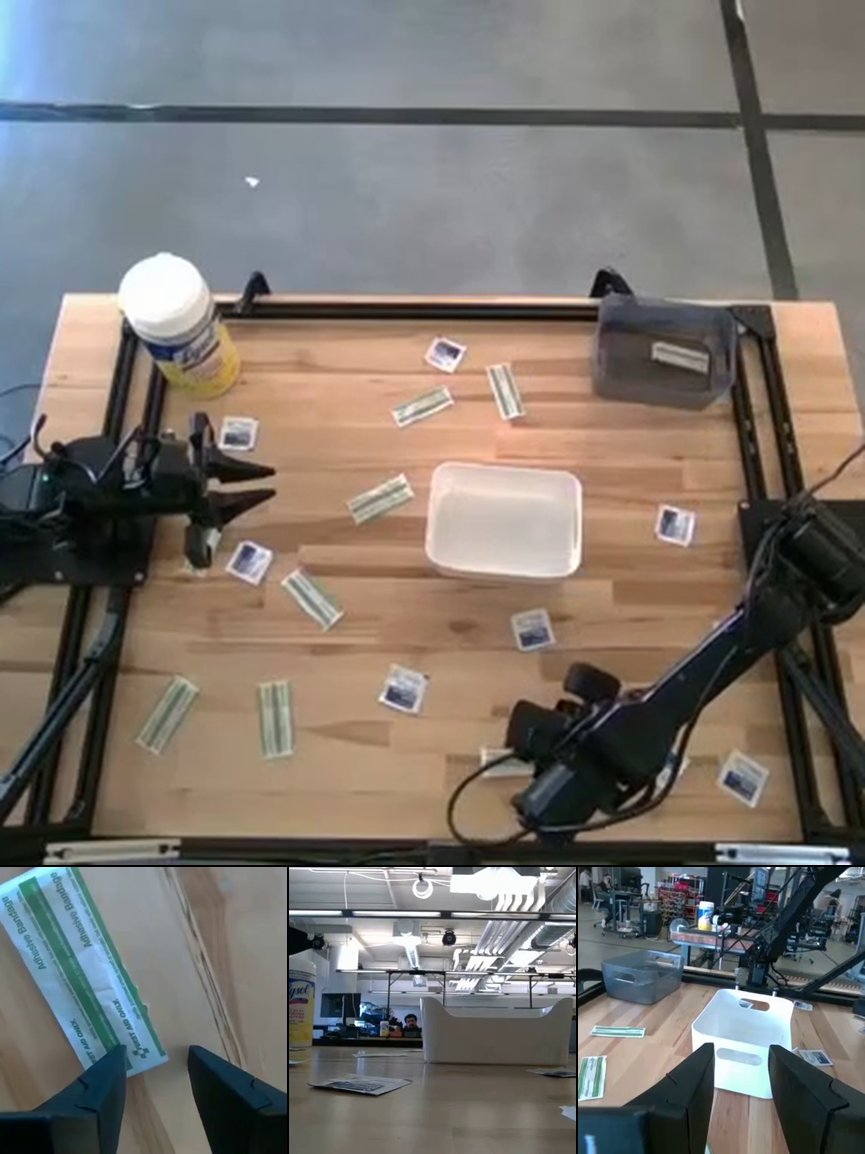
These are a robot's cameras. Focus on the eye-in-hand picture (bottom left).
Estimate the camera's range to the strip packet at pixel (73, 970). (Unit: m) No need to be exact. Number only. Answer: 0.11
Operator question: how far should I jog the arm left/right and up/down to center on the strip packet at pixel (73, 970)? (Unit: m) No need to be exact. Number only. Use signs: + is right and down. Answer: -0.03, -0.03
